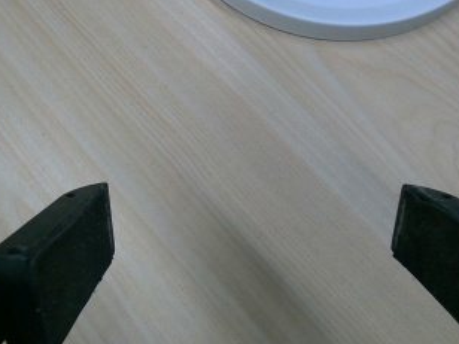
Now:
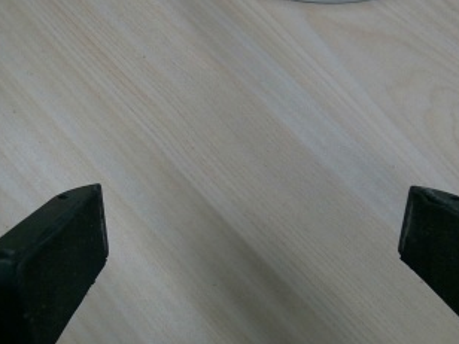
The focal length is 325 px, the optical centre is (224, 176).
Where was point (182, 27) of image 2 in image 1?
[202, 60]
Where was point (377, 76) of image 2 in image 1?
[384, 110]
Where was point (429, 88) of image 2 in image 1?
[432, 122]
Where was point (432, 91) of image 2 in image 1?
[435, 125]
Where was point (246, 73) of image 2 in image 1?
[261, 104]
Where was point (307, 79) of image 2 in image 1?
[318, 111]
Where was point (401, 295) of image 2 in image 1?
[406, 319]
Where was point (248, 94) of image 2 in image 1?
[262, 124]
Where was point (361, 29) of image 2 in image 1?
[368, 65]
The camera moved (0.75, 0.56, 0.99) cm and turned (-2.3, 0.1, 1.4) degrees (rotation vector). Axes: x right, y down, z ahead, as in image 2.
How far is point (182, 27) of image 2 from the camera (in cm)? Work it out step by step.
Same point in image 1: (202, 60)
Lens distortion: small
With the camera's turn undone = (202, 60) rotated by (2.3, -0.1, -1.4) degrees = (198, 46)
Disparity in y = 46 - 27 = 19 px
Pixels from centre = 46 - 176 = -130 px
Depth = (focal length * move down - pixels from centre * move ahead) / disparity = (325 * 0.56 - (-130) * 0.99) / 19 = (182 - (-128.7)) / 19 = 310.7 / 19 = 16.4 cm
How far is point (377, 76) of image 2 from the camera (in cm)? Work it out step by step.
Same point in image 1: (384, 110)
Lens distortion: small
With the camera's turn undone = (384, 110) rotated by (2.3, -0.1, -1.4) degrees = (383, 92)
Disparity in y = 92 - 76 = 16 px
Pixels from centre = 92 - 176 = -84 px
Depth = (focal length * move down - pixels from centre * move ahead) / disparity = (325 * 0.56 - (-84) * 0.99) / 16 = (182 - (-83.16)) / 16 = 265.16 / 16 = 16.6 cm
